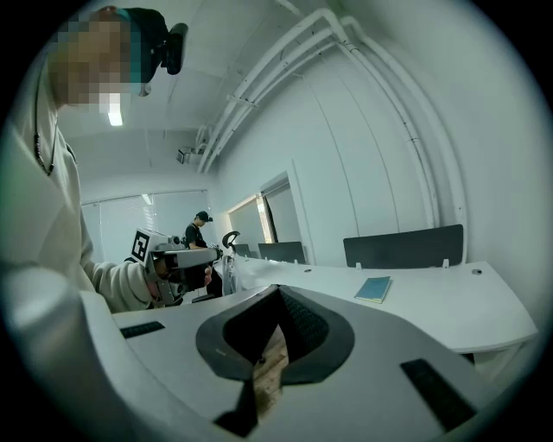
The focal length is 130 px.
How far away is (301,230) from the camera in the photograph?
4.288 feet

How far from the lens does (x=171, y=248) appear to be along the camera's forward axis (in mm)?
242

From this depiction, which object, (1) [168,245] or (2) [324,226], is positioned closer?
(1) [168,245]

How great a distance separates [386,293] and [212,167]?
11.734 ft

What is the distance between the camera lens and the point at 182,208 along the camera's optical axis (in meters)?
2.384

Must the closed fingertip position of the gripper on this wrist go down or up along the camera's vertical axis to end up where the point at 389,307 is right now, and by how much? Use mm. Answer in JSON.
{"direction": "down", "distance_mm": 345}

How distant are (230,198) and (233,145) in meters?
0.999

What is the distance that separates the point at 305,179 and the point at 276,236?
3.356ft

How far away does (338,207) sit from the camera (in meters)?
1.033

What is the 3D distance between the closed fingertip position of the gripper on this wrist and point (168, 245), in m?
0.281

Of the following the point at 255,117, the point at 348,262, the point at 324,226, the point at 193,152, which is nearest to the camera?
the point at 348,262

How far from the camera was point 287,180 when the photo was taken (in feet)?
5.172

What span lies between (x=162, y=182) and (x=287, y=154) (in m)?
2.658

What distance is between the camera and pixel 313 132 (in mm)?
1063

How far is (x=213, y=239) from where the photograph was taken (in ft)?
8.911

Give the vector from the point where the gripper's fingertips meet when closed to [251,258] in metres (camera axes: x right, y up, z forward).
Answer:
(-0.446, -0.554, 1.913)

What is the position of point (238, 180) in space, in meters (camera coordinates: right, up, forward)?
(-0.696, 0.669, 2.099)

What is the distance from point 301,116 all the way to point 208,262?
1471 millimetres

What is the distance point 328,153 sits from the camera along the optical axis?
3.310 ft

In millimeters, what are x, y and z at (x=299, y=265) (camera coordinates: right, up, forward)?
(194, -457, 1287)

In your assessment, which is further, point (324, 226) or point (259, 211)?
point (259, 211)

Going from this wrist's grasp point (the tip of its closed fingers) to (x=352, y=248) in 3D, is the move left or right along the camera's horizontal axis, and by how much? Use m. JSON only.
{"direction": "right", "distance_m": 0.539}

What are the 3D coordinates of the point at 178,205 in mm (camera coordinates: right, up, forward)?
(-2130, 326, 2335)

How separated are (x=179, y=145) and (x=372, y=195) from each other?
365.5cm

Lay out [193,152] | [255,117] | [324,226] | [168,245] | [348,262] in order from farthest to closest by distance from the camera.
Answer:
[193,152]
[255,117]
[324,226]
[348,262]
[168,245]

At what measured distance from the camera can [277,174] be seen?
1458mm
